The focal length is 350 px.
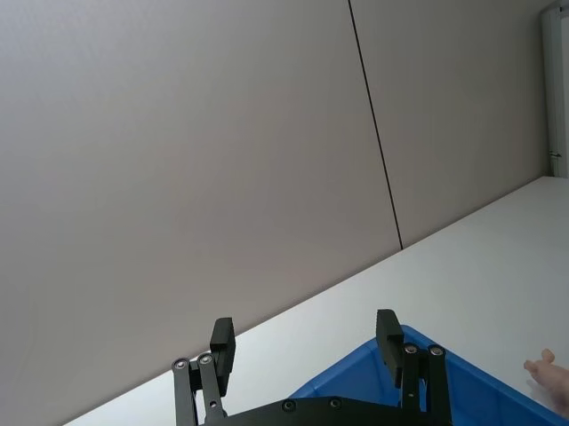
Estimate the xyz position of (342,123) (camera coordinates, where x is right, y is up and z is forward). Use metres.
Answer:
(0.097, 0.144, 0.601)

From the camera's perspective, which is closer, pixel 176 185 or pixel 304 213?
pixel 176 185

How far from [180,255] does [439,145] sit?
0.527 meters

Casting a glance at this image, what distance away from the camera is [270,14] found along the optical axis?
523 millimetres

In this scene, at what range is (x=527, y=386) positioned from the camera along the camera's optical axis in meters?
0.354

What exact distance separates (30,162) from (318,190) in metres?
0.417

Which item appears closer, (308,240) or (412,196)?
(308,240)

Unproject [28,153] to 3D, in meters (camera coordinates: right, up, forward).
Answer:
(-0.325, 0.068, 0.438)

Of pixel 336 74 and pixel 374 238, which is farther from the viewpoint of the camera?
pixel 374 238

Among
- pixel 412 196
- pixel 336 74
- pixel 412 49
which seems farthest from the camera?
pixel 412 196

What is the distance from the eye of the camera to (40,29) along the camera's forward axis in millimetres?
421

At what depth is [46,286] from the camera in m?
0.472

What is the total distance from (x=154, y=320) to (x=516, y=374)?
1.570 ft

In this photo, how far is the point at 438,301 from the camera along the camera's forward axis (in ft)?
1.694

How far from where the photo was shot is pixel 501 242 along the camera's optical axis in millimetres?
611

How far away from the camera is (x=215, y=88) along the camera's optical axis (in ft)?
1.679

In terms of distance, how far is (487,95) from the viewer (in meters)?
0.710

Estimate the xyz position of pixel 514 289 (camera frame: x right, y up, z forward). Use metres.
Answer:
(0.323, -0.117, 0.491)

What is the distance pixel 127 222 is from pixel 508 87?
77.9 cm

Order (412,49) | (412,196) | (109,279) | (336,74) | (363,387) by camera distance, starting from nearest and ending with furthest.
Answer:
(363,387), (109,279), (336,74), (412,49), (412,196)

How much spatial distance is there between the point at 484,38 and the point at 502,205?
1.123 ft

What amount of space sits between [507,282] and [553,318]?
90mm

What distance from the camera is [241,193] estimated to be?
1.821 feet
